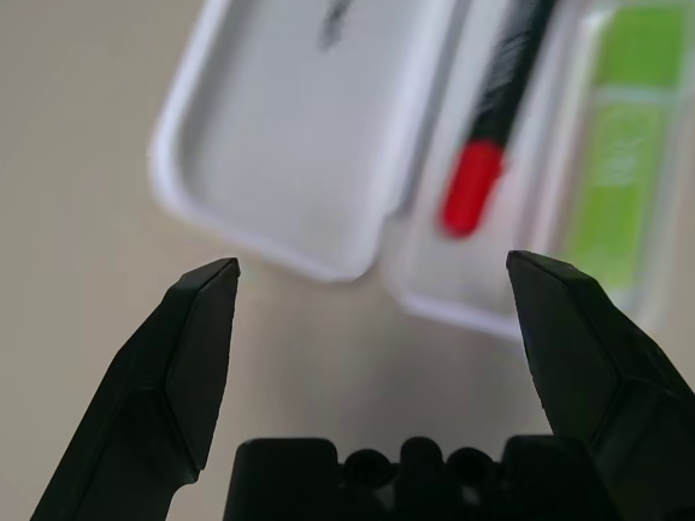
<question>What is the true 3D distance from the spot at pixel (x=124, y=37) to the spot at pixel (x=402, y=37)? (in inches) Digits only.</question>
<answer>7.2</answer>
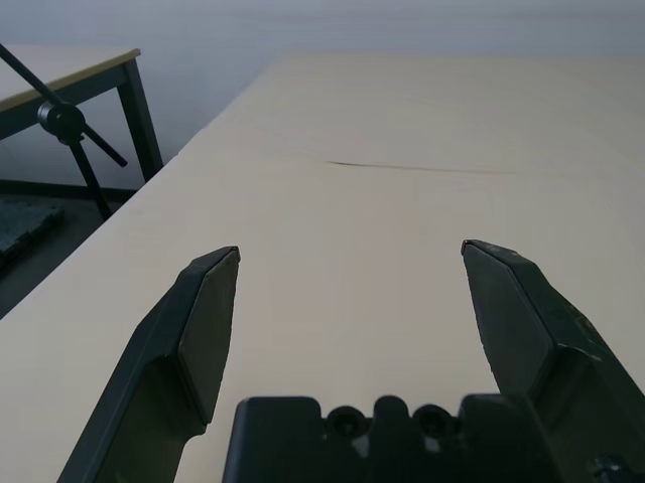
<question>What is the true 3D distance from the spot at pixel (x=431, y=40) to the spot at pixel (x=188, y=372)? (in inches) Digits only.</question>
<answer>44.7</answer>
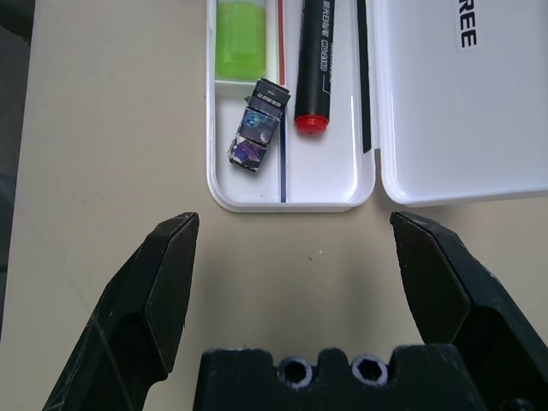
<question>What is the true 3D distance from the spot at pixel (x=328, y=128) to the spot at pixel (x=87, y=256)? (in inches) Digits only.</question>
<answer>5.7</answer>
